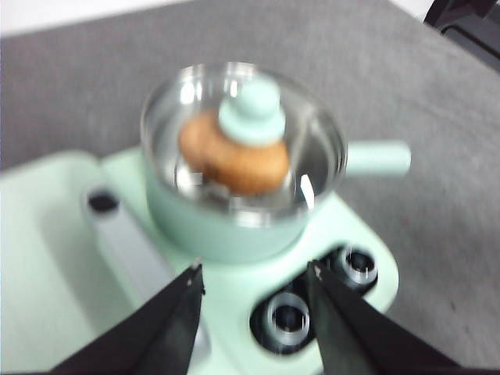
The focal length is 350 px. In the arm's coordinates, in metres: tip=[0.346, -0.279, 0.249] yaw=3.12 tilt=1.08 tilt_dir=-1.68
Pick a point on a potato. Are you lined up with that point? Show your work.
Potato: at (235, 160)
Where the gripper would land, going straight down: (223, 360)
Offset right in the image ≈ -0.004 m
Offset up in the image ≈ 0.126 m
Image right, in the arm's axes = (cos(yaw), sin(yaw)) = (cos(3.12), sin(3.12)) = (-1.000, 0.022)
Image up, in the arm's axes = (-sin(yaw), cos(yaw)) = (-0.022, -1.000)
Move = offset right × image right + offset up × image up = -0.004 × (-1.000, 0.022) + 0.126 × (-0.022, -1.000) = (0.001, -0.126) m
Target = tip + move = (0.346, -0.279) + (0.001, -0.126) = (0.347, -0.405) m
Length of the move = √(0.001² + (-0.126)²) = 0.126 m
Lined up (within 0.02 m)? 0.126 ≥ 0.02, so no
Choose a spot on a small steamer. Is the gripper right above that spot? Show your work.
Small steamer: at (235, 226)
Where the gripper would land, going straight down: (223, 360)
Offset right in the image ≈ 0.000 m
Offset up in the image ≈ 0.069 m
Image right, in the arm's axes = (cos(yaw), sin(yaw)) = (cos(3.12), sin(3.12)) = (-1.000, 0.022)
Image up, in the arm's axes = (-sin(yaw), cos(yaw)) = (-0.022, -1.000)
Move = offset right × image right + offset up × image up = 0.000 × (-1.000, 0.022) + 0.069 × (-0.022, -1.000) = (-0.002, -0.069) m
Target = tip + move = (0.346, -0.279) + (-0.002, -0.069) = (0.344, -0.348) m
Length of the move = √((-0.002)² + (-0.069)²) = 0.069 m
Lined up (within 0.02 m)? 0.069 ≥ 0.02, so no
